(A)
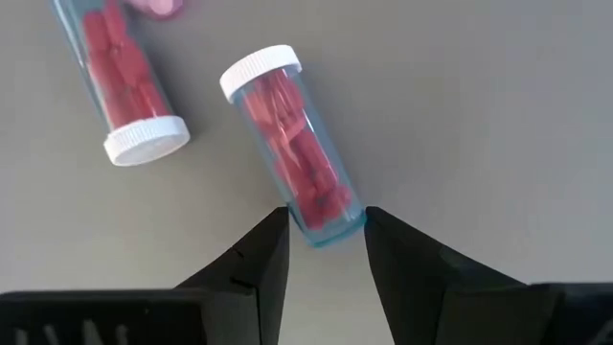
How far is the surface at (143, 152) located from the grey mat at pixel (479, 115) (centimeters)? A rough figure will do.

approximately 12 centimetres

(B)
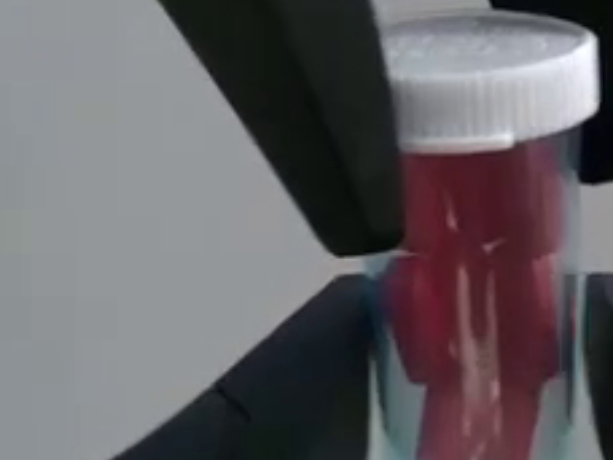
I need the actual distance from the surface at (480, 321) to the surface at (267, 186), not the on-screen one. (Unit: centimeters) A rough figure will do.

approximately 30 centimetres

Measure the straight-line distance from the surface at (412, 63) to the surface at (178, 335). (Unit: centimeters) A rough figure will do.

approximately 30 centimetres

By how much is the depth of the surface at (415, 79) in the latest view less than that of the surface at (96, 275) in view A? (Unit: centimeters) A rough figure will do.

5 centimetres

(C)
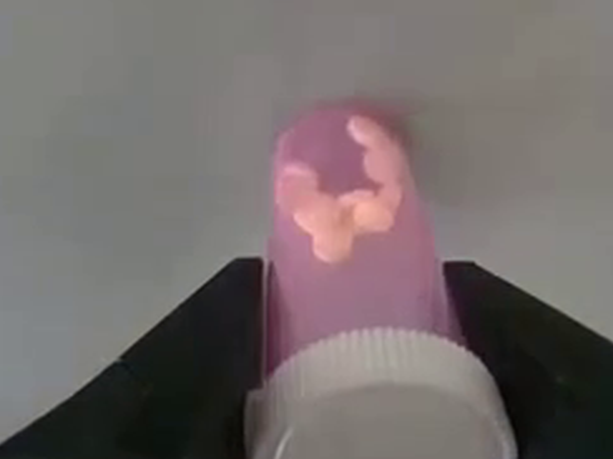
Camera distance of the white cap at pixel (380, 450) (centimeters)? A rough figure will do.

approximately 8 centimetres

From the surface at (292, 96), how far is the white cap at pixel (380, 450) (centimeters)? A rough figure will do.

approximately 6 centimetres

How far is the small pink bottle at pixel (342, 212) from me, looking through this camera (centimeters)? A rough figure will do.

approximately 10 centimetres

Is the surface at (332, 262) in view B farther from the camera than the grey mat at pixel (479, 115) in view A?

yes

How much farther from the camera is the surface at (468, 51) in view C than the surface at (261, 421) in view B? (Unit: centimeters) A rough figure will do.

5 centimetres

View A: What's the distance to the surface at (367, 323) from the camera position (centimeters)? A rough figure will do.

approximately 12 centimetres

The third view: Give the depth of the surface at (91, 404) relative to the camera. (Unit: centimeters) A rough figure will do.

approximately 7 centimetres

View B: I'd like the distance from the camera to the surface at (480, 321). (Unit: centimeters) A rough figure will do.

approximately 9 centimetres

